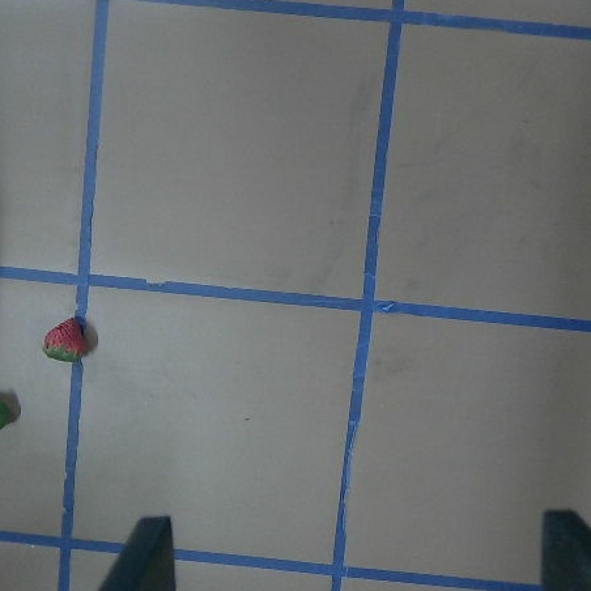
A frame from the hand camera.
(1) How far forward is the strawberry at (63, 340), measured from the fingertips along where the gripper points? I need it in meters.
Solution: 0.332
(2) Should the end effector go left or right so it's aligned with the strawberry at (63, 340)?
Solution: left
